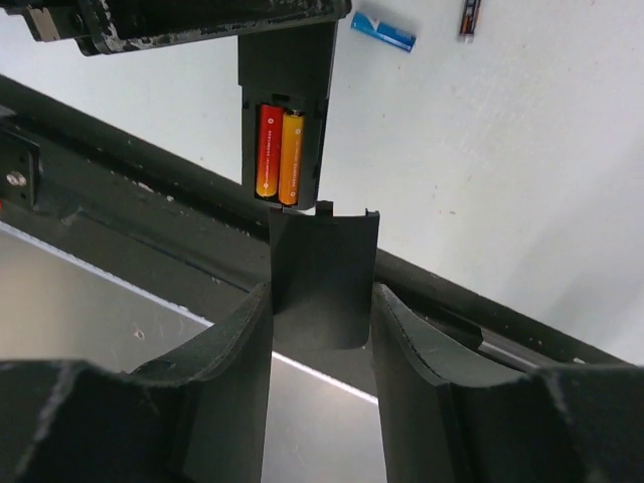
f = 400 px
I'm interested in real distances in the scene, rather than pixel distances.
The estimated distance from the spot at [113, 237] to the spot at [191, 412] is 38.9cm.
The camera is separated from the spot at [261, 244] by 35.6cm.
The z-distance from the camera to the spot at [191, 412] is 5.3cm.
